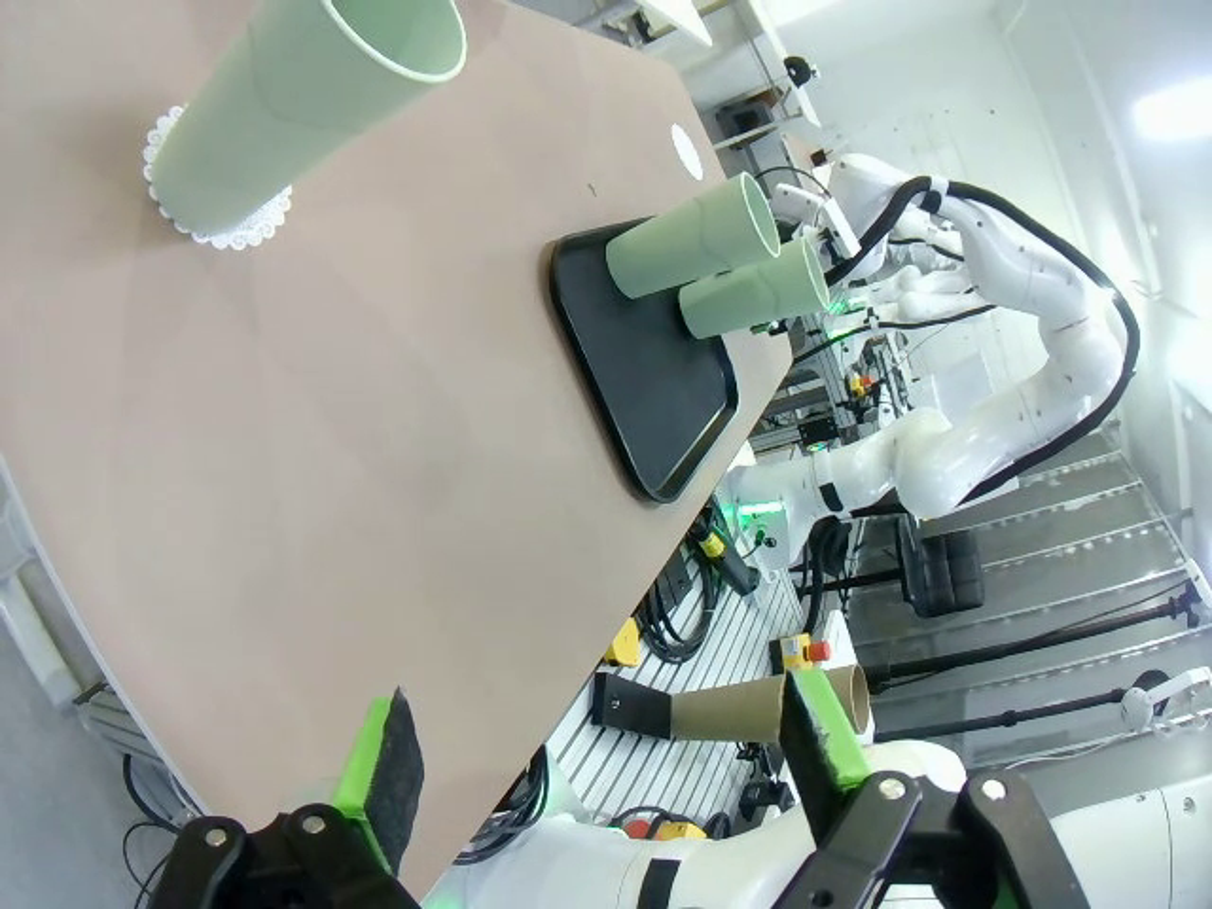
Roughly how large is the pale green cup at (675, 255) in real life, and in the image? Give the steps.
Physical size ≈ 16.9 cm
Opposite edges: (616, 285), (769, 209)
Size in pixels = √((769 - 616)² + (285 - 209)²) = 171 px
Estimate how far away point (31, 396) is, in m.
0.21
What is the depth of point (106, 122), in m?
0.25
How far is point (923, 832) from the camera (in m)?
0.09
